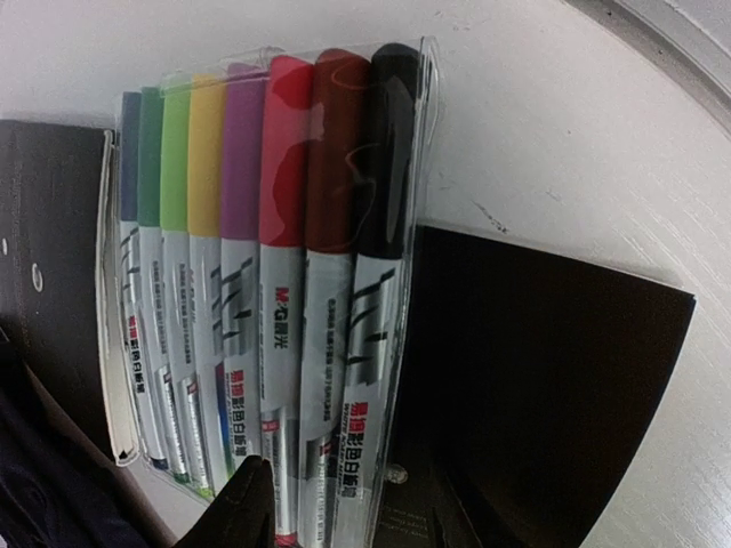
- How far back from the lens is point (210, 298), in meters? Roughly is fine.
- approx. 0.09 meters
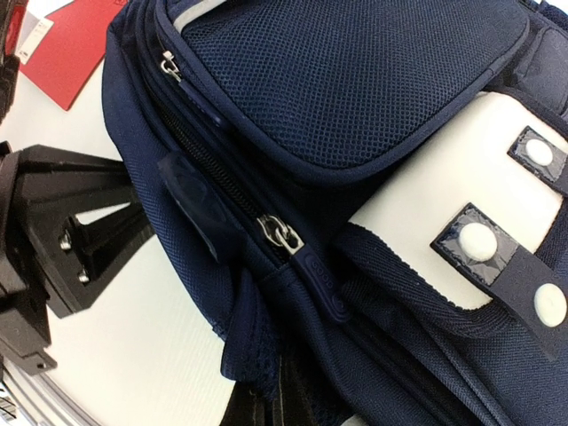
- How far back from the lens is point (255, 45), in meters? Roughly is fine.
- approx. 0.10 meters
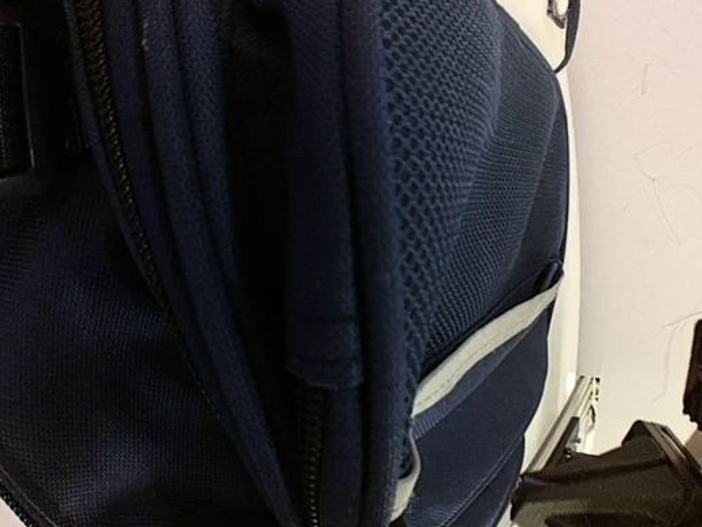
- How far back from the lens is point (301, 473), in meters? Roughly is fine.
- approx. 0.07 meters
